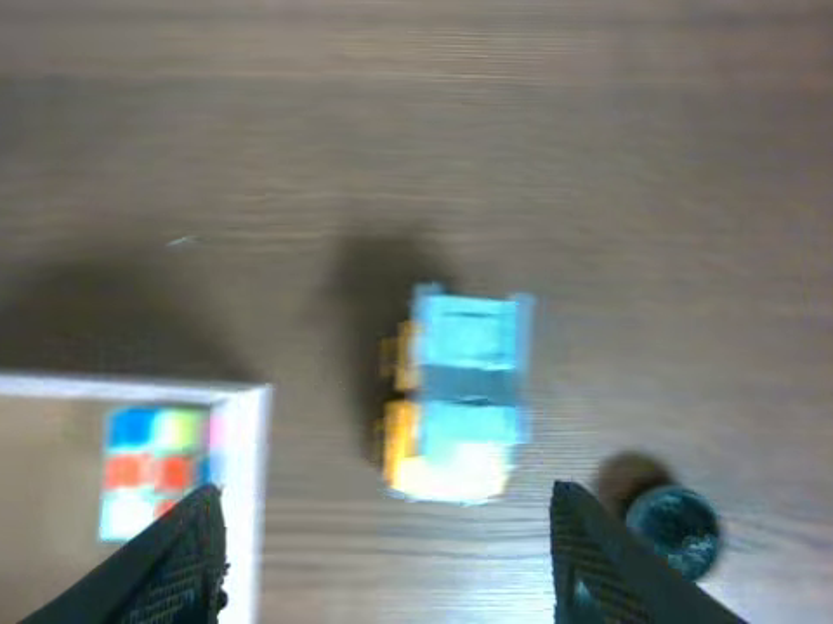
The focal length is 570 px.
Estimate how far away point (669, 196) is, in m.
0.334
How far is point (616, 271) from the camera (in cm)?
32.8
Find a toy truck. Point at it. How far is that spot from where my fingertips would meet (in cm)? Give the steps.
Where the fingertips would meet: pixel (370, 516), depth: about 9.5 cm
Toy truck: pixel (452, 427), depth: about 24.4 cm
Ahead = object depth - fingertip depth = 24.4 - 9.5 = 14.9 cm
Right of the fingertips: about 3.5 cm
Down from the fingertips: about 1.6 cm
Total distance = sqrt(ahead^2 + right^2 + down^2) = sqrt(14.9^2 + 3.5^2 + 1.6^2) = 15.4 cm
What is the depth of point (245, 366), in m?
0.310
